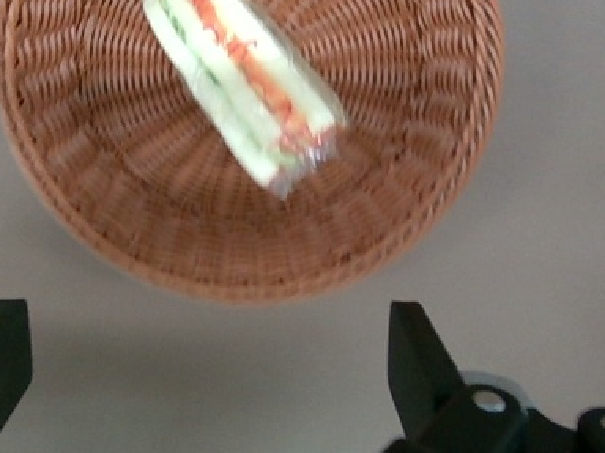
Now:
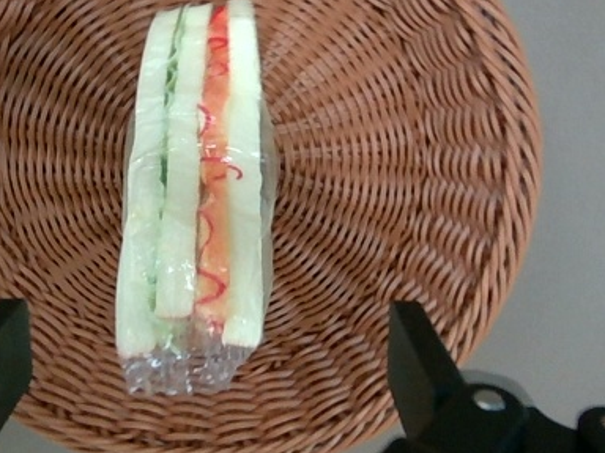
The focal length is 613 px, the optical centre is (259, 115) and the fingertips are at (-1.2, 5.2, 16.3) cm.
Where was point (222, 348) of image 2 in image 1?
[314, 137]
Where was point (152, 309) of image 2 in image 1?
[259, 148]
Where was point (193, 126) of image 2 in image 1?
[209, 41]
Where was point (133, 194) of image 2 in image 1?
[205, 102]
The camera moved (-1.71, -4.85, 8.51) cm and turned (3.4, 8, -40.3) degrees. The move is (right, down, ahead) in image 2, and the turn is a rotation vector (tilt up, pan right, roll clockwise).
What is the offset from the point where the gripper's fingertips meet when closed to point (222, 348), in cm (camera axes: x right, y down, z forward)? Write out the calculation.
In image 1: (314, 137)
Lens distortion: small
With the camera's turn undone = (314, 137) rotated by (-3.4, -8, 40.3) degrees = (195, 172)
Parallax in y = 172 - 348 = -176 px
Pixels from centre = 172 - 115 = 57 px
Depth = (focal length · move down - pixels from centre · move ahead) / parallax = (613 · (-4.85) - 57 · 8.51) / (-176) = (-2973.05 - 485.07) / (-176) = -3458.12 / (-176) = 19.6 cm
Right of the camera = (x - centre x) · depth / focal length = (222 - 259) · 19.6 / 613 = -1.2 cm
Down from the camera = (y - centre y) · depth / focal length = (348 - 115) · 19.6 / 613 = 7.4 cm
From the fingertips = (right, down, depth) - fingertips = (-1.2, 7.4, 19.6) - (-1.2, 5.2, 16.3) = (0.0, 2.2, 3.3) cm
Would the fingertips close on that exact spot? no
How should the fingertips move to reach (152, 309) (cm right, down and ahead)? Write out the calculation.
In image 1: (259, 148)
Lens distortion: small
With the camera's turn undone = (259, 148) rotated by (-3.4, -8, 40.3) degrees = (145, 145)
Parallax in y = 145 - 309 = -164 px
Pixels from centre = 145 - 115 = 30 px
Depth = (focal length · move down - pixels from centre · move ahead) / parallax = (613 · (-4.85) - 30 · 8.51) / (-164) = (-2973.05 - 255.3) / (-164) = -3228.35 / (-164) = 19.7 cm
Right of the camera = (x - centre x) · depth / focal length = (152 - 259) · 19.7 / 613 = -3.4 cm
Down from the camera = (y - centre y) · depth / focal length = (309 - 115) · 19.7 / 613 = 6.2 cm
From the fingertips = (right, down, depth) - fingertips = (-3.4, 6.2, 19.7) - (-1.2, 5.2, 16.3) = (-2.2, 1.0, 3.4) cm
Would the fingertips close on that exact spot? no
